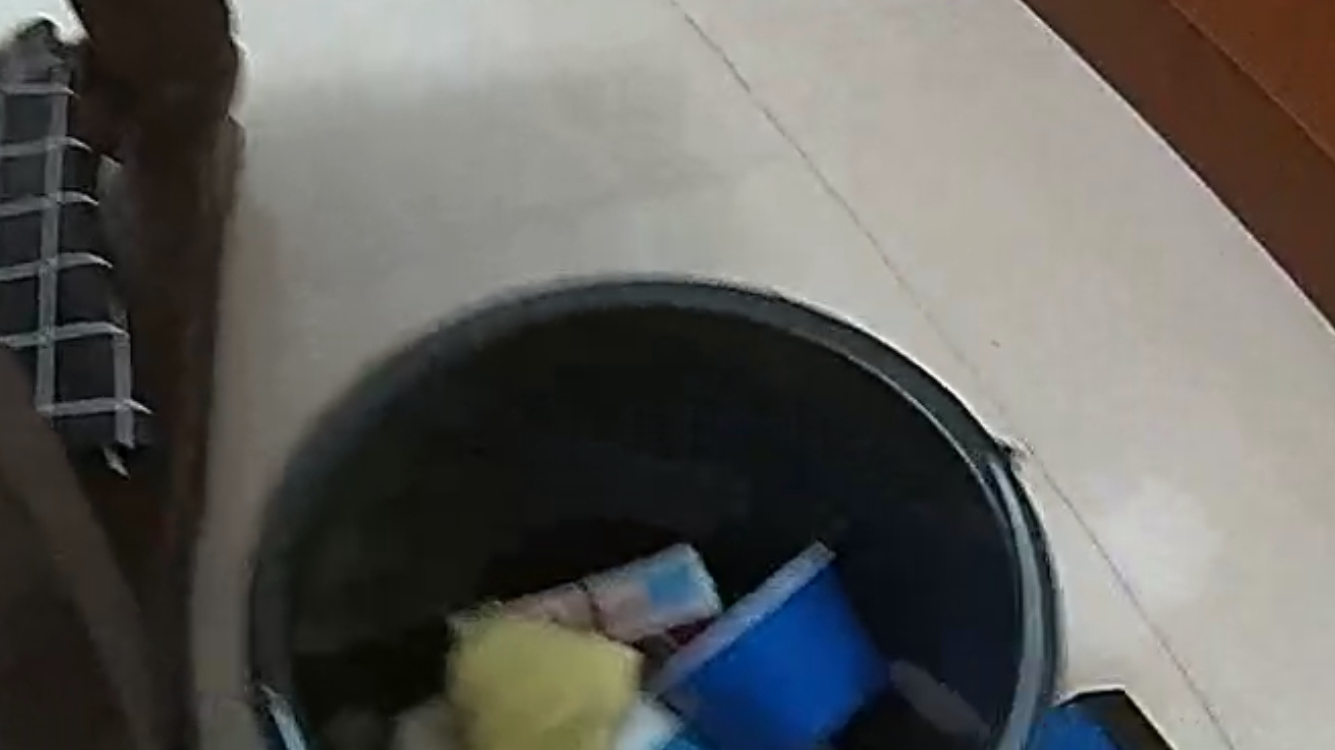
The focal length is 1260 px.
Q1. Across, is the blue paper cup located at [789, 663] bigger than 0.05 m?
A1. yes

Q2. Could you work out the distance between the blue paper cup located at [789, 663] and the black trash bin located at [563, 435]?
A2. 0.120 m

